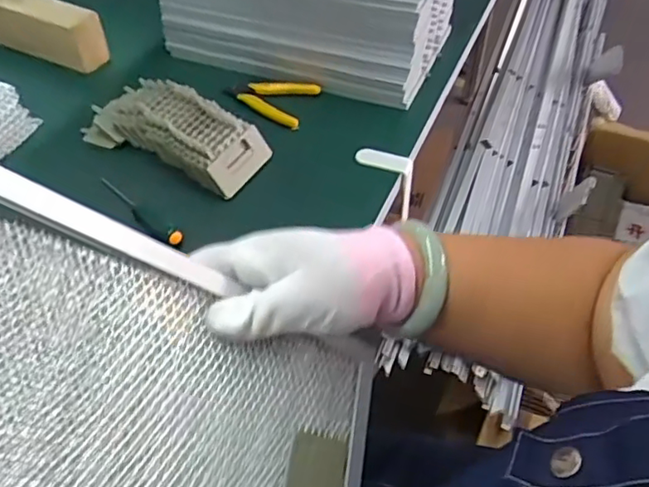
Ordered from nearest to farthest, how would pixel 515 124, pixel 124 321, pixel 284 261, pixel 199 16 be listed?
pixel 124 321 < pixel 284 261 < pixel 199 16 < pixel 515 124

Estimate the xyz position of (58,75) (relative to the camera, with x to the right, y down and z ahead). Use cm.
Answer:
(-35.6, -22.5, 81.1)

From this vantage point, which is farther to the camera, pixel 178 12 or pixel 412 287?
pixel 178 12

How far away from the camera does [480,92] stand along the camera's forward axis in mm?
961

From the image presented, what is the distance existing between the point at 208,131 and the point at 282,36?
17.7 cm

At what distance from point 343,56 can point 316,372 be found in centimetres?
47.3

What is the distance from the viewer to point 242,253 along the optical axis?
0.319 metres

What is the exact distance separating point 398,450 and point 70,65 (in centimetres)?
64.3

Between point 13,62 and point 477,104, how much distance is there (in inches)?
26.43

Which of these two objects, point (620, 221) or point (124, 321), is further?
point (620, 221)

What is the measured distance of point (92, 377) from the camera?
272mm

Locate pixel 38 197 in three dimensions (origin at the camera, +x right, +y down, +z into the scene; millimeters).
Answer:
(-123, -19, 259)

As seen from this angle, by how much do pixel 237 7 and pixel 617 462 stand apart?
65.6 centimetres

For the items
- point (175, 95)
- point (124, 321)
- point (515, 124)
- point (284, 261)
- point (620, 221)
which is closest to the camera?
point (124, 321)

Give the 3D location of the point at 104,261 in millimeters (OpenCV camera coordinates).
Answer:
(-102, 9, 278)

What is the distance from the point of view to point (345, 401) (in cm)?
35.6

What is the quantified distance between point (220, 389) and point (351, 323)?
0.252ft

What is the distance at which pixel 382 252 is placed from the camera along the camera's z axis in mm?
340

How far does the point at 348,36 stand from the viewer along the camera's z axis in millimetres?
697

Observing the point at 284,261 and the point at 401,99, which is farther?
the point at 401,99

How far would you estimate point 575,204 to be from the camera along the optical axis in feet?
2.538

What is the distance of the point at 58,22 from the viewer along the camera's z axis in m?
0.759

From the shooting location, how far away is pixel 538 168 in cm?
87.1
